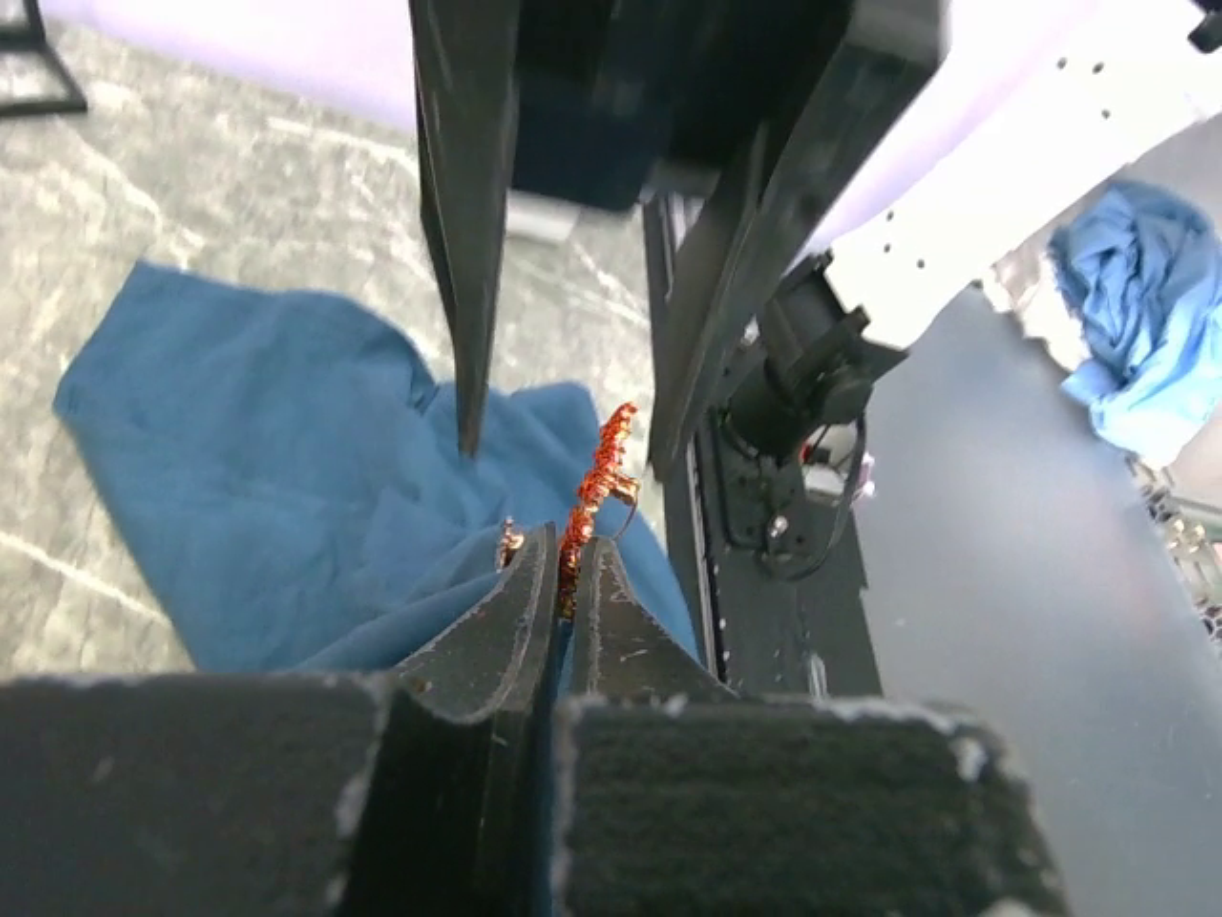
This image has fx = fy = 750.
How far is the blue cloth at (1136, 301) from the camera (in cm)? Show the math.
Actual size ≈ 28.1 cm
Opposite edges: (1136, 182), (1136, 451)
Size in pixels = 451 - 182 = 269 px
Distance from the camera = focal length * actual size / size in pixels = 750 * 28.1 / 269 = 78.3 cm
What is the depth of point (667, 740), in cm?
3.2
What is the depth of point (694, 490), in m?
0.519
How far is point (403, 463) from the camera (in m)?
0.411
